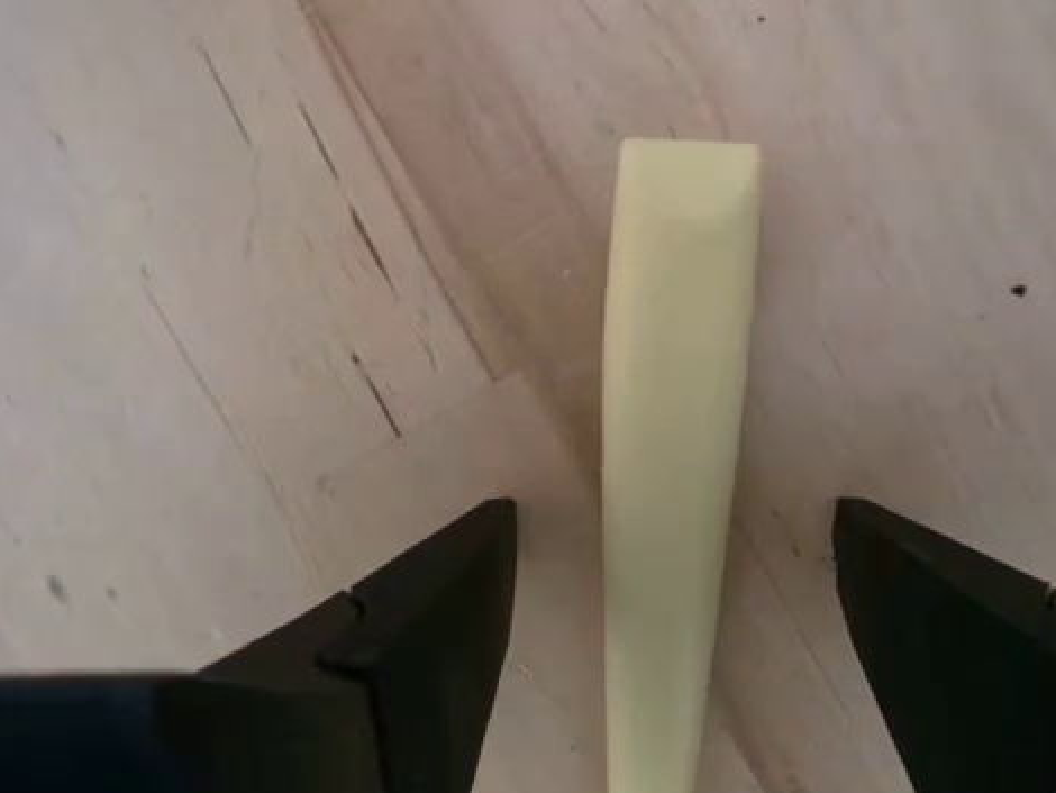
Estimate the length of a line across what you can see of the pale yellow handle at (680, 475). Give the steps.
Real size: about 1.8 cm
Edge pixels: (600, 470), (732, 479)
Size in the image = sqrt((732 - 600)^2 + (479 - 470)^2) = 132 px
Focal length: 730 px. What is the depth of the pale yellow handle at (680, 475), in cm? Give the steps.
Depth = focal length * real size / size in the image = 730 * 1.8 / 132 = 10.0 cm
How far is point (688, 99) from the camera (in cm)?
10.1
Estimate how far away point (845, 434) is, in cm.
10.6
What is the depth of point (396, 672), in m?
0.064
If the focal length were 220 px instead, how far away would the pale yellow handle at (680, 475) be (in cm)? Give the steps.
Depth = focal length * real size / size in the image = 220 * 1.8 / 132 = 3.0 cm
